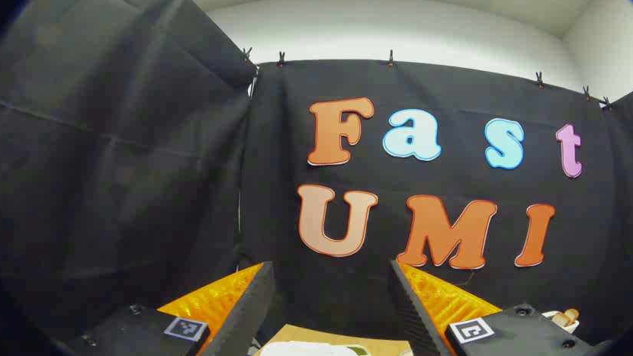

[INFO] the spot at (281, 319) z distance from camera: 98.6 centimetres
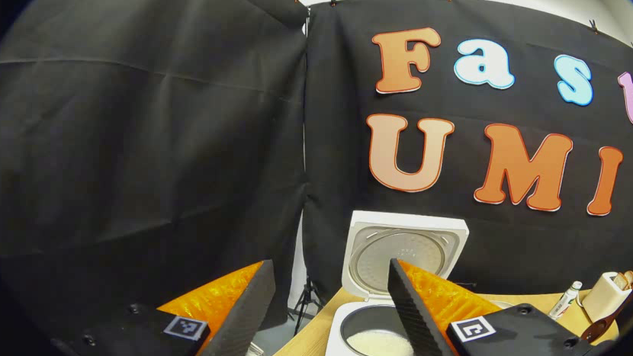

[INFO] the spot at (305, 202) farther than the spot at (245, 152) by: 36.5 centimetres
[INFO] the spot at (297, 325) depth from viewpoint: 119.5 centimetres
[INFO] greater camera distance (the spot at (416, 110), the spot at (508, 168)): the spot at (416, 110)
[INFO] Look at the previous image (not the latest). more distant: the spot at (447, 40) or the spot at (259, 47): the spot at (259, 47)
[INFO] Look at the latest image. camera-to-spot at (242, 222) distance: 77.5 centimetres
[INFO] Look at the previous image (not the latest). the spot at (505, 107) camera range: 75.4 centimetres
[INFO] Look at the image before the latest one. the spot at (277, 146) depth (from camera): 108.0 centimetres
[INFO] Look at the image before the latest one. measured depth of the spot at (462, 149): 79.3 centimetres
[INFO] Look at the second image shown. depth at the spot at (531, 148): 57.2 centimetres
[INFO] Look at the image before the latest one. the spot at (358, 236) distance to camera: 87.4 centimetres
